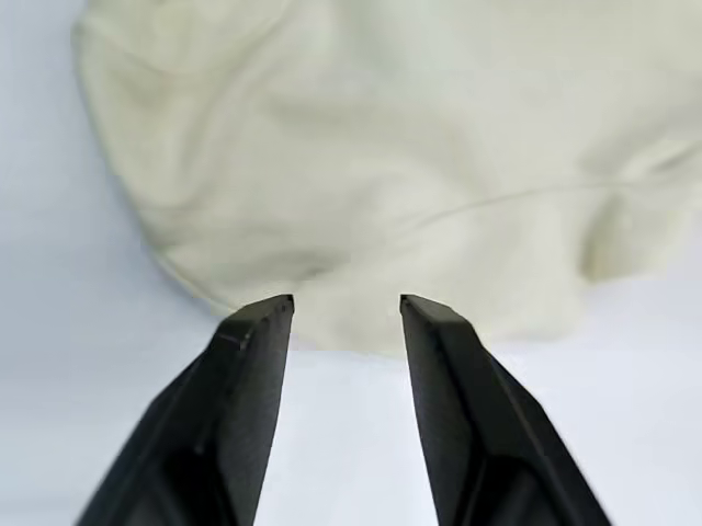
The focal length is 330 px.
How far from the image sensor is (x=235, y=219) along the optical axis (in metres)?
0.125

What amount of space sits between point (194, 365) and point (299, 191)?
3.30 inches

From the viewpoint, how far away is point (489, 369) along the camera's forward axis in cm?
6.1

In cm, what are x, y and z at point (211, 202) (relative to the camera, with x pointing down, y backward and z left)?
(-2.9, -12.2, 5.1)

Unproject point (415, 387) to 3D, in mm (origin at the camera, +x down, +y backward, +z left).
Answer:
(27, -84, -16)

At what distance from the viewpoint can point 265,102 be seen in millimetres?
123

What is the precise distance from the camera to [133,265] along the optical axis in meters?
0.121

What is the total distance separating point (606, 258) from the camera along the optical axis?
0.178 meters

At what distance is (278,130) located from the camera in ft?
0.412

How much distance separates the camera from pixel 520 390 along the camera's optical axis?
0.197 ft

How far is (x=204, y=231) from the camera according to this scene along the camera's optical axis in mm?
124

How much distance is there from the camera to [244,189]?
124 millimetres

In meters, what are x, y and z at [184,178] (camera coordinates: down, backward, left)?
(-0.037, -0.119, 0.059)

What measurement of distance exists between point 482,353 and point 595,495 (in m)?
0.027

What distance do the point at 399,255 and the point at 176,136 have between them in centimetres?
9.6
